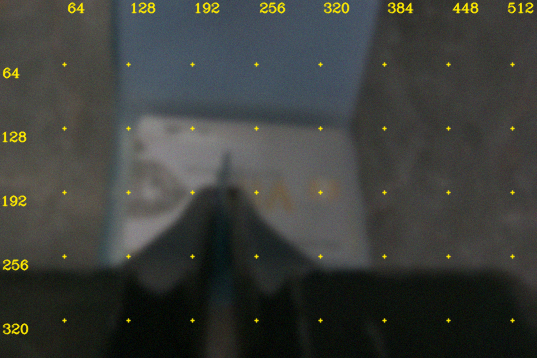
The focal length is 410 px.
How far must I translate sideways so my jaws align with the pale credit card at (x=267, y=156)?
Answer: Centering the tool tip on the pale credit card at (x=267, y=156) calls for a sideways translation of 0.019 m to the right.
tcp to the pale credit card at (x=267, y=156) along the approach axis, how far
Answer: Depth-wise, along the approach, the pale credit card at (x=267, y=156) lies in front of the fingers by 0.019 m.
